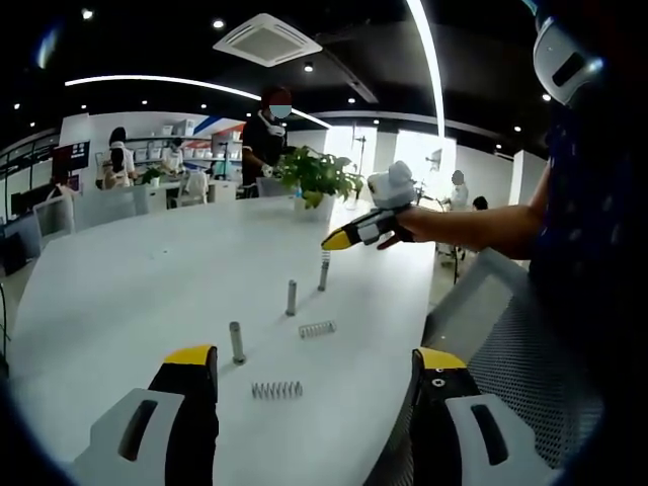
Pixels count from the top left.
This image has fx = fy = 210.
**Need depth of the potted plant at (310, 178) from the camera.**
84.0 centimetres

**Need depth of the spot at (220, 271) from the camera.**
42.2 centimetres

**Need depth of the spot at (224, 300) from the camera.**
33.1 centimetres

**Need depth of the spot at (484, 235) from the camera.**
28.9 centimetres

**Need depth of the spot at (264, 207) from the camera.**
117.9 centimetres

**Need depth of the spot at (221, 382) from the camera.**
18.5 centimetres

